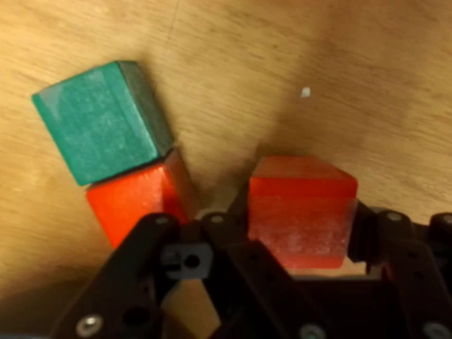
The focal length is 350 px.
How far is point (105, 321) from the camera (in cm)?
7.8
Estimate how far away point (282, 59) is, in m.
0.151
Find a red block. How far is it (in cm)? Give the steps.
Position in the image: (302, 224)
Endpoints: (248, 210), (354, 216)
Apparent span = √((354 − 248)² + (216 − 210)²) = 106 px
Physical span ≈ 4.0 cm
Distance from the camera = focal length × physical span / apparent span = 350 × 4.0 / 106 = 13.2 cm
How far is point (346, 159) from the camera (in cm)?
16.4
